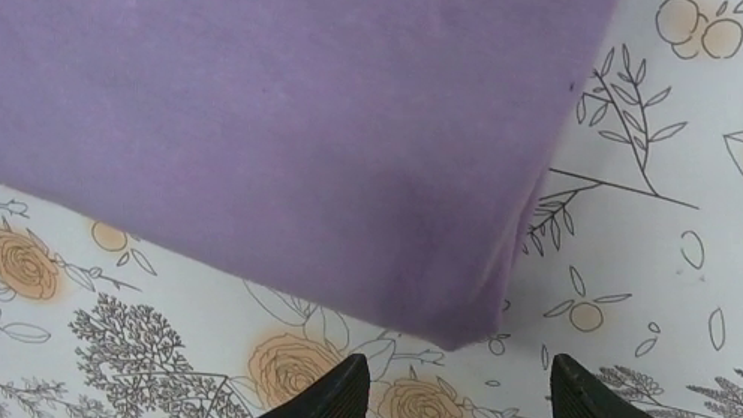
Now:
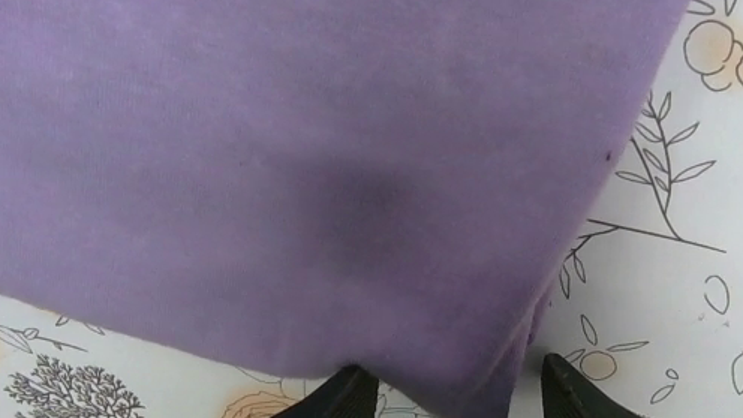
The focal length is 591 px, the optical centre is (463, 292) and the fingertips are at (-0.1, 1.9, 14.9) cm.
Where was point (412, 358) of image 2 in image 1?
[416, 294]
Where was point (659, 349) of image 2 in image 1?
[642, 302]
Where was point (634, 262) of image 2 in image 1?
[617, 217]
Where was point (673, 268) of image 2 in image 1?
[652, 223]
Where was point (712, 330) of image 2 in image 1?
[689, 284]
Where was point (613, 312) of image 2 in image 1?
[599, 264]
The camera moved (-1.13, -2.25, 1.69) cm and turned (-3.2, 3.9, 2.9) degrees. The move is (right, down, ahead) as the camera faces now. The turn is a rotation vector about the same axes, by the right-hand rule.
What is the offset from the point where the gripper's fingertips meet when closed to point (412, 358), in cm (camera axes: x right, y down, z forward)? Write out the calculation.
Same point in image 1: (416, 294)
Lens distortion: small
With the camera's turn undone = (416, 294) rotated by (3.2, -3.9, -2.9) degrees = (374, 264)
Shift in y = 264 − 358 = -94 px
Pixels from centre = 264 − 292 = -28 px
Depth = (focal length × move down − pixels from centre × move ahead) ÷ shift = (591 × (-2.25) − (-28) × 1.69) ÷ (-94) = (-1329.75 − (-47.32)) ÷ (-94) = -1282.43 ÷ (-94) = 13.6 cm
Right of the camera = (x − centre x) × depth ÷ focal length = (412 − 463) × 13.6 ÷ 591 = -1.2 cm
Down from the camera = (y − centre y) × depth ÷ focal length = (358 − 292) × 13.6 ÷ 591 = 1.5 cm
From the fingertips = (right, down, depth) − fingertips = (-1.2, 1.5, 13.6) − (-0.1, 1.9, 14.9) = (-1.1, -0.4, -1.3) cm
Between the fingers? maybe
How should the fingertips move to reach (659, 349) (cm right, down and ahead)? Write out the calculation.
Same point in image 1: (642, 302)
Lens distortion: small
With the camera's turn undone = (642, 302) rotated by (3.2, -3.9, -2.9) degrees = (599, 261)
Shift in y = 261 − 349 = -88 px
Pixels from centre = 261 − 292 = -31 px
Depth = (focal length × move down − pixels from centre × move ahead) ÷ shift = (591 × (-2.25) − (-31) × 1.69) ÷ (-88) = (-1329.75 − (-52.39)) ÷ (-88) = -1277.36 ÷ (-88) = 14.5 cm
Right of the camera = (x − centre x) × depth ÷ focal length = (659 − 463) × 14.5 ÷ 591 = 4.8 cm
Down from the camera = (y − centre y) × depth ÷ focal length = (349 − 292) × 14.5 ÷ 591 = 1.4 cm
From the fingertips = (right, down, depth) − fingertips = (4.8, 1.4, 14.5) − (-0.1, 1.9, 14.9) = (4.9, -0.5, -0.4) cm
Between the fingers? maybe
